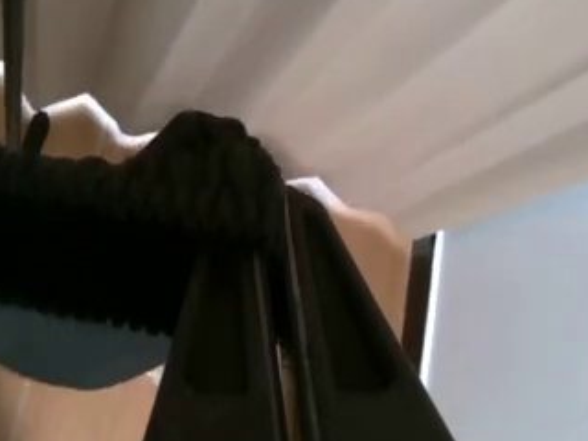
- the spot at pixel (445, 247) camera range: 4.9 ft
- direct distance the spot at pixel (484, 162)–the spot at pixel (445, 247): 1.0 ft
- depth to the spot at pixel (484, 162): 4.0 ft
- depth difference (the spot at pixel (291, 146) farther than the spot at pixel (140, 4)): 1.2 ft
